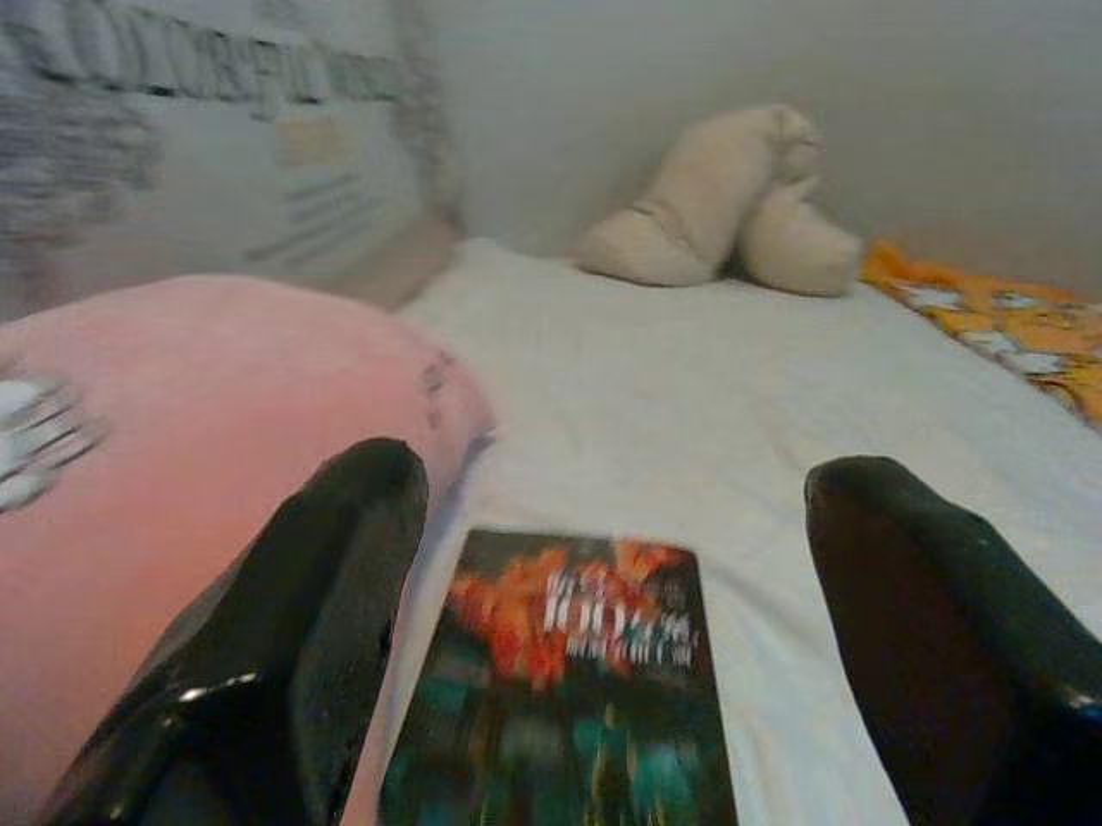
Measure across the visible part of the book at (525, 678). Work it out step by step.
Physical size ~ 14.7 cm
Edges: (420, 678), (715, 678)
Apparent size = 715 - 420 = 295 px
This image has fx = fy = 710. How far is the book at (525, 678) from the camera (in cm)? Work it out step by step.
Depth = focal length * physical size / apparent size = 710 * 14.7 / 295 = 35.4 cm
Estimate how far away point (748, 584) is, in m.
0.431
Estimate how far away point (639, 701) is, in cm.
33.8
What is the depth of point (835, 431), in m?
0.668
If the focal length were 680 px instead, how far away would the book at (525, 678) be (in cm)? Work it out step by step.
Depth = focal length * physical size / apparent size = 680 * 14.7 / 295 = 33.9 cm
